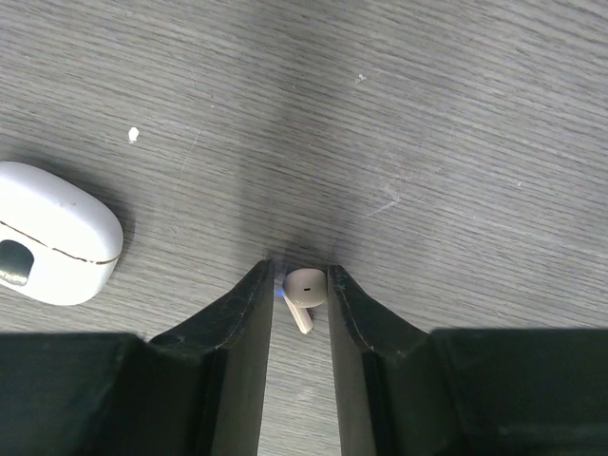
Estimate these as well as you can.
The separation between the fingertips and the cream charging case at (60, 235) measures 85 millimeters.
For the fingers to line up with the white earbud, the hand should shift 3 millimeters to the right.
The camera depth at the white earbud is 148 millimeters.
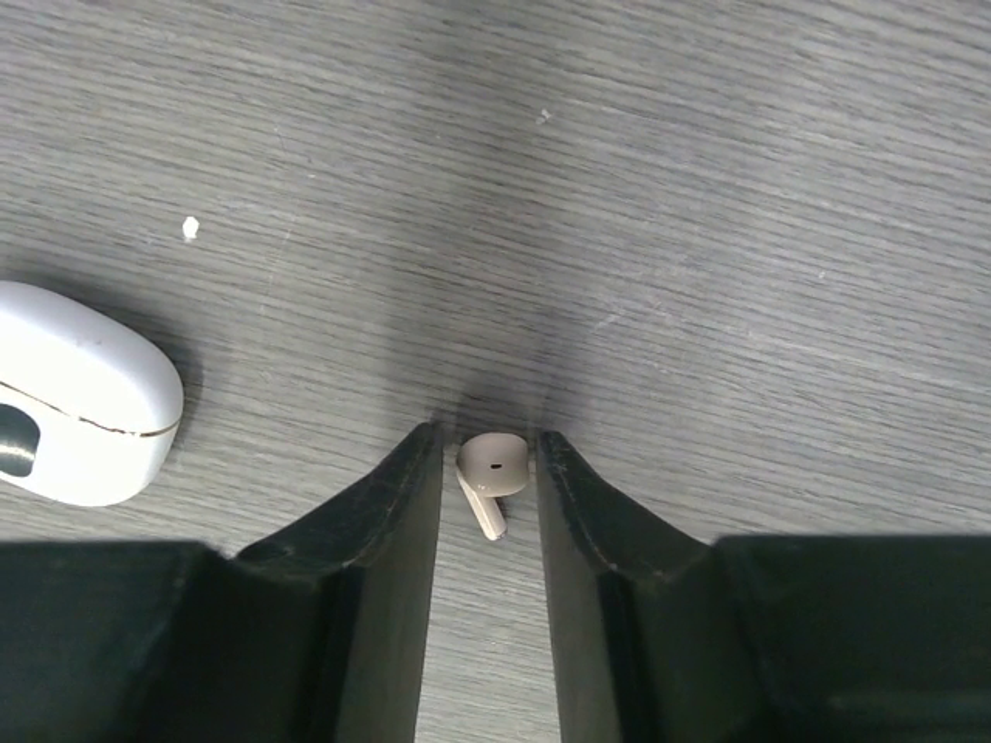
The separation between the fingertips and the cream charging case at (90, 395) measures 87 millimeters.
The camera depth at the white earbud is 147 millimeters.
